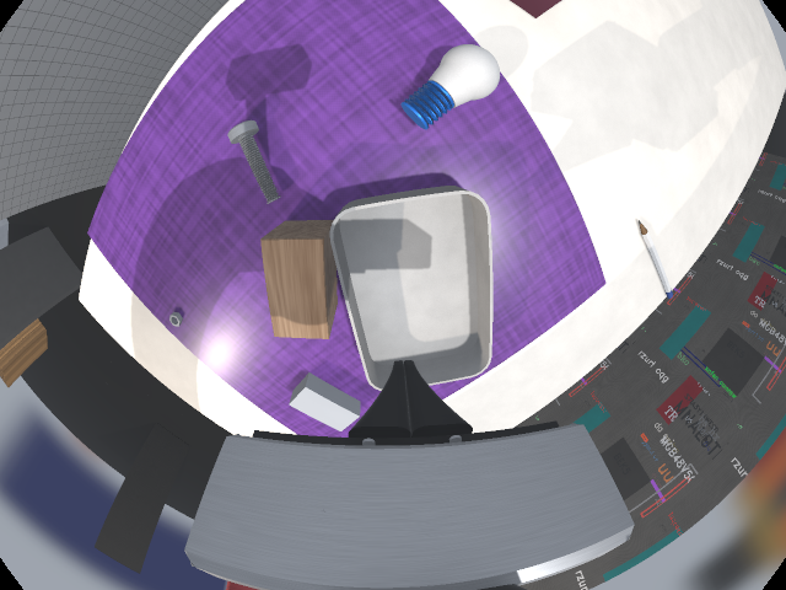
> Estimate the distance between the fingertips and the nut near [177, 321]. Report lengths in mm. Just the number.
245
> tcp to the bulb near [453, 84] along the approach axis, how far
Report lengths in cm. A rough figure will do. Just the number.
6
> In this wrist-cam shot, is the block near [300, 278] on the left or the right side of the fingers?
left
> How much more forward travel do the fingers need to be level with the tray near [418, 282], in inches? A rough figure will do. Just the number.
4
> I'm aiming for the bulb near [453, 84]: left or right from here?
right
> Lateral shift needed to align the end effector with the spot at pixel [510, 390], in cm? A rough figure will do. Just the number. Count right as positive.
13
